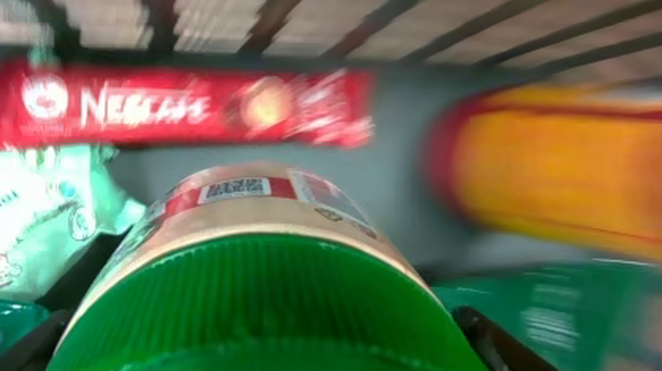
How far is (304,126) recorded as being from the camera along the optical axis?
0.216m

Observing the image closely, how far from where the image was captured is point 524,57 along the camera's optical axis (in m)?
0.224

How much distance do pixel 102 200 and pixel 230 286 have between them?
138 mm

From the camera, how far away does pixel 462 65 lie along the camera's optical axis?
0.234 meters

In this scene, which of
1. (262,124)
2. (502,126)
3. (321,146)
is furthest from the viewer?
(321,146)

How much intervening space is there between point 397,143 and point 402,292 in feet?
0.544

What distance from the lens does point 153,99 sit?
0.183 metres

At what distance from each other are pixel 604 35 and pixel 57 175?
0.661 ft

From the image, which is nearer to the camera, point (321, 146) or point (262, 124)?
point (262, 124)

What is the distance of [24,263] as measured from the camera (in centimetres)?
18.0

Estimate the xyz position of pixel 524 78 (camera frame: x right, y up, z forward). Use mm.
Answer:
(88, 50, 245)

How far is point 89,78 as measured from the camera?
0.172 m

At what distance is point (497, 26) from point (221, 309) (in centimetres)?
15.0

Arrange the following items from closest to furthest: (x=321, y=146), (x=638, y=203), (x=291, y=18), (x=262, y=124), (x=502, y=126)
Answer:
1. (x=638, y=203)
2. (x=291, y=18)
3. (x=502, y=126)
4. (x=262, y=124)
5. (x=321, y=146)

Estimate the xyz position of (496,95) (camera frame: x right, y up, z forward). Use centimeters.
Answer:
(6.1, 3.4, 20.0)

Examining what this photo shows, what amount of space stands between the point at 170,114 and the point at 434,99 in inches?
4.69

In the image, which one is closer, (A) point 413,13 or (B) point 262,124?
(A) point 413,13

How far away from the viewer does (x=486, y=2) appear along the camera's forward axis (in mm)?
153

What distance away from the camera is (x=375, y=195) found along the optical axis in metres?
0.240

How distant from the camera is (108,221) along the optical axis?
187 mm

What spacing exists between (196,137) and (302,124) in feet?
0.150

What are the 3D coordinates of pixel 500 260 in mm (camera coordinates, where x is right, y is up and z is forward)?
(80, -36, 260)

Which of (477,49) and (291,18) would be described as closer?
(291,18)
